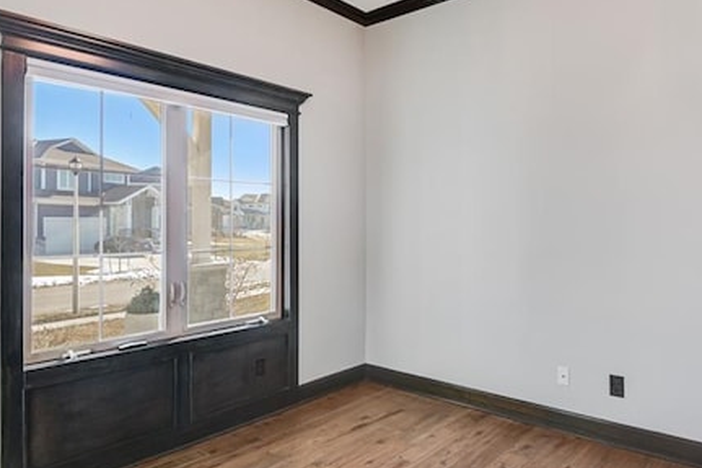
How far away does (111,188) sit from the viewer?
283 cm

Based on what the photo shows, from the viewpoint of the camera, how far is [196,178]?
3.20 metres

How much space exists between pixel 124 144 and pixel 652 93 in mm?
2937

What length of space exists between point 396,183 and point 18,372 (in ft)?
8.64

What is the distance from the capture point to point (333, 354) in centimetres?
398

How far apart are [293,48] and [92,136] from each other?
5.05 ft

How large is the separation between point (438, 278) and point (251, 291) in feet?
4.42

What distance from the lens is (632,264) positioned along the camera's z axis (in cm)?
278

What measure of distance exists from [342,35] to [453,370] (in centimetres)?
272

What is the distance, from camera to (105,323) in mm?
2828

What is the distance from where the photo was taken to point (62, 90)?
2.64m

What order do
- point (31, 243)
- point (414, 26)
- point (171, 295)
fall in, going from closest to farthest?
point (31, 243), point (171, 295), point (414, 26)

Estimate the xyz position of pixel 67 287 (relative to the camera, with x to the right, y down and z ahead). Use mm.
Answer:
(-1414, 268, 2689)

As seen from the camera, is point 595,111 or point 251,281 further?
point 251,281

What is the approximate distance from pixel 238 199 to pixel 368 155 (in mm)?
1247

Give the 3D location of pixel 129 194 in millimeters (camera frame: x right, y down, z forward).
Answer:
(-1207, -218, 2900)

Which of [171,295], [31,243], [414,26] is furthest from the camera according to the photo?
[414,26]

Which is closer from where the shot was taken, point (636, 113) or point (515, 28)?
point (636, 113)

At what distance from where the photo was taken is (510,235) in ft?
10.8

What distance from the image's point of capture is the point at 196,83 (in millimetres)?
3094

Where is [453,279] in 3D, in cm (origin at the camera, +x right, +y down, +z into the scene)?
(76, 33, 364)

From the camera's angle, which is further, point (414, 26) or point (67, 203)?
point (414, 26)

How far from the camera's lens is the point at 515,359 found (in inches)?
130
